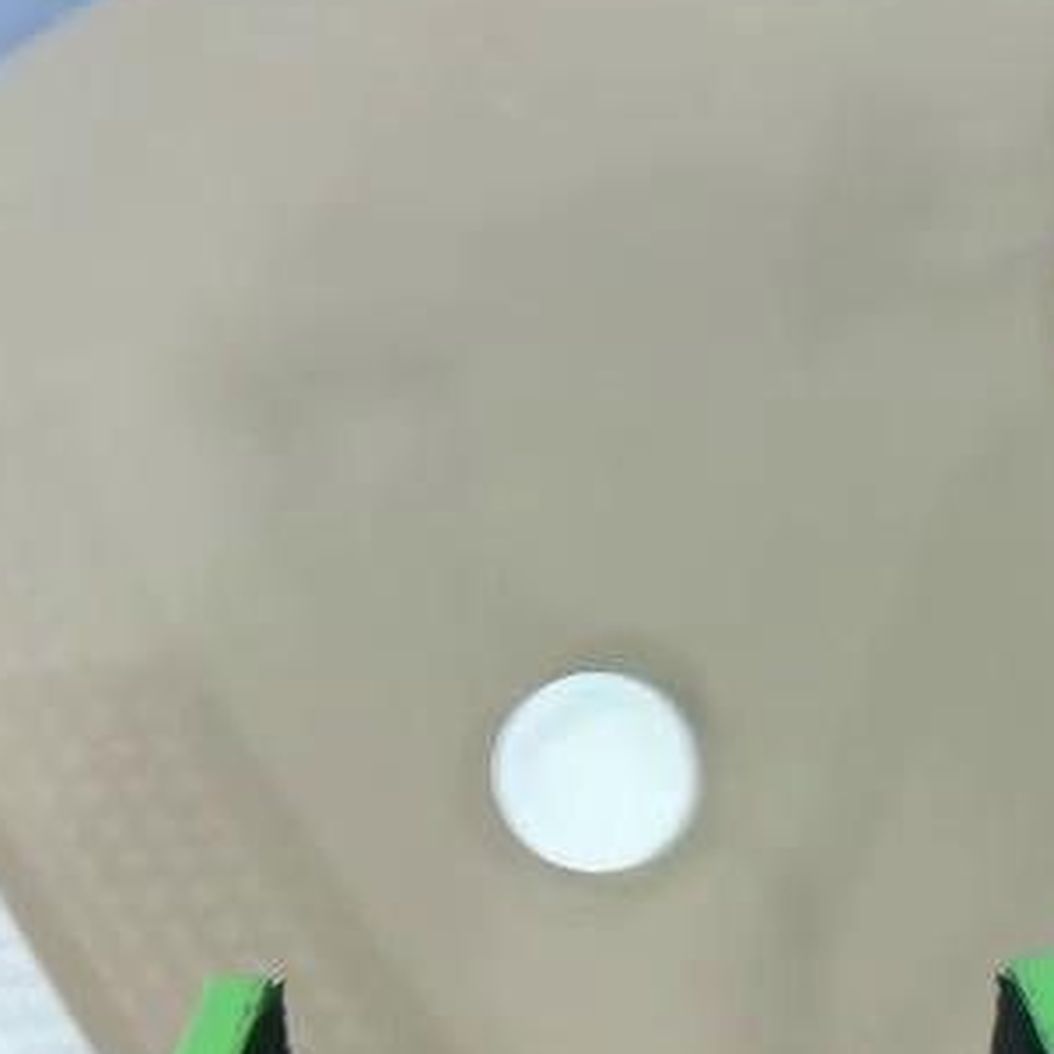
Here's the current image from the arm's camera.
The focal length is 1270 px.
Find the true width of the white cap. A rough figure will do. Tell me briefly.
I'd say 0.06m.
Tell me the distance from the camera to the white cap. A rough figure will do. Tell me briefly.
Its depth is about 0.34m.
